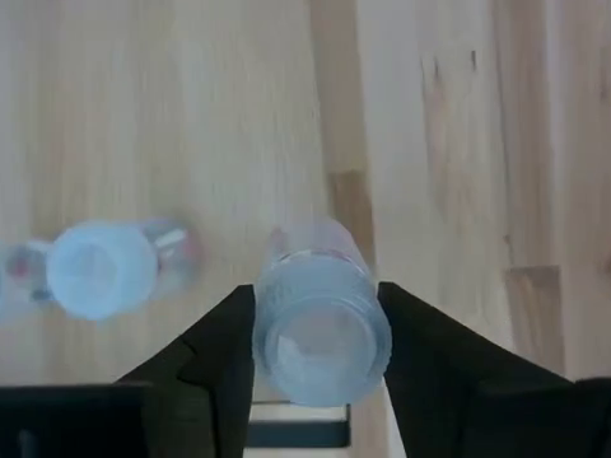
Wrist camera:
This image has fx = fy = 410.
Q: What is the direct line distance between point x=96, y=298 and the pale-blue bottle at x=320, y=319? A rough figure will do.
A: That's roughly 8 cm.
Q: Given point x=522, y=225 and point x=59, y=149, return the one closer to the camera.
A: Point x=59, y=149 is nearer.
Q: What's the distance to the pale-blue bottle at x=320, y=319 from the camera position? A rough figure will do.
A: Its depth is about 9 cm.
Q: How long would a straight line from point x=59, y=149 to point x=583, y=62 be? A rough figure will do.
A: I get 34 cm.
